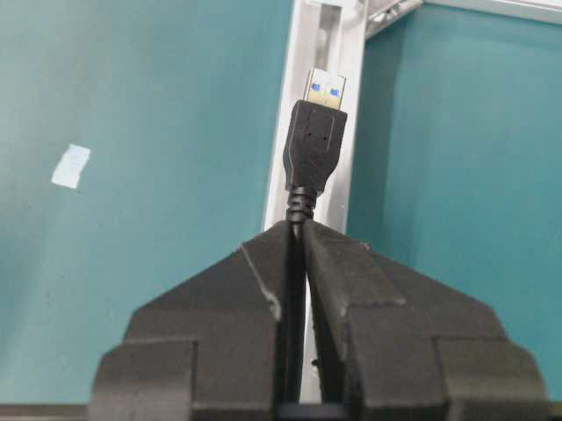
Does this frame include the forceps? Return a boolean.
False
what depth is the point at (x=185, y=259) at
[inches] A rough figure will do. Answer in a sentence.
The camera is separated from the point at (x=185, y=259) by 9 inches.
